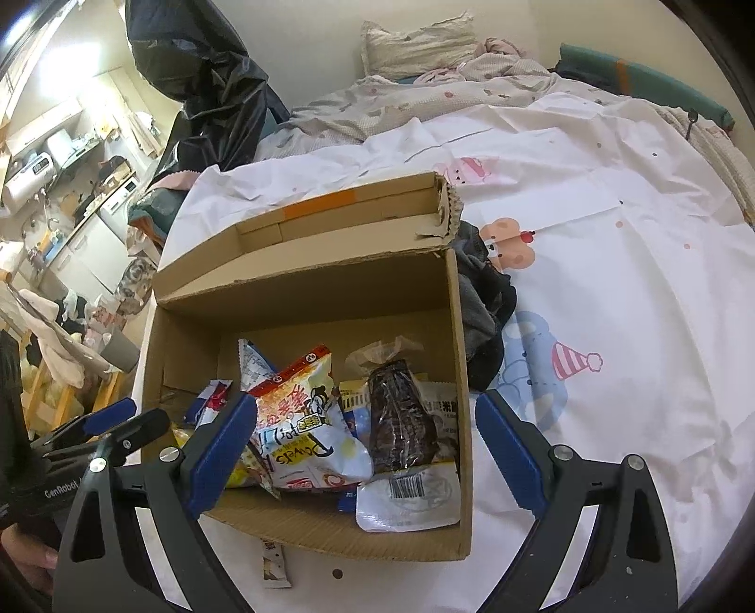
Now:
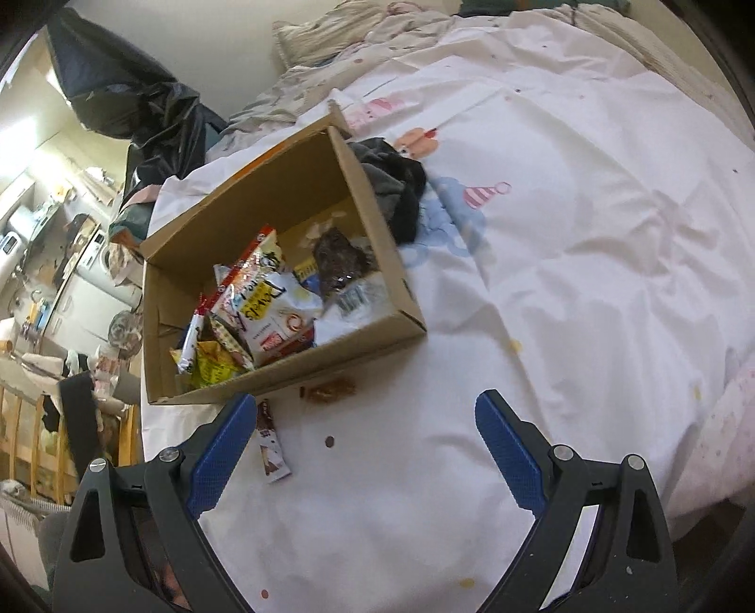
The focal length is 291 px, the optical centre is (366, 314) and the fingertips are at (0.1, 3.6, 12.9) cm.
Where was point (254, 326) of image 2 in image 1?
[284, 469]
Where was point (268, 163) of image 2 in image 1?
[354, 263]
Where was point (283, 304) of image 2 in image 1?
[326, 465]
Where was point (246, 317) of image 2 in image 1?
[276, 460]
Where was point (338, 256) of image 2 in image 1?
[402, 415]
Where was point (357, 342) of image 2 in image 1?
[400, 545]
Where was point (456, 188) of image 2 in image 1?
[545, 339]
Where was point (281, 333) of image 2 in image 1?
[313, 482]
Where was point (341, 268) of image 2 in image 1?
[404, 435]
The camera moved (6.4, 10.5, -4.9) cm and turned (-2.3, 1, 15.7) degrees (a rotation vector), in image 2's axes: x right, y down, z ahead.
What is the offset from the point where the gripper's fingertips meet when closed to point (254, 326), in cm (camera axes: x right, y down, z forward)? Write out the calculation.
Match in image 1: (284, 469)
Lens distortion: too large to triangulate
Depth by eye ≈ 23.5 cm
Right of the camera ≈ -9.5 cm
Down from the camera ≈ 1.1 cm
Offset = (right, down, depth) - fingertips = (-9.5, 1.1, 23.5) - (0.1, 3.6, 12.9) = (-9.6, -2.5, 10.6) cm
Between the fingers? no
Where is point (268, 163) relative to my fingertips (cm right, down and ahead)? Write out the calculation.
Match in image 1: (354, 263)
Lens distortion: too large to triangulate
Depth by eye ≈ 23.2 cm
Right of the camera ≈ -9.0 cm
Down from the camera ≈ -13.9 cm
Offset = (right, down, depth) - fingertips = (-9.0, -13.9, 23.2) - (0.1, 3.6, 12.9) = (-9.1, -17.5, 10.3) cm
Between the fingers? no
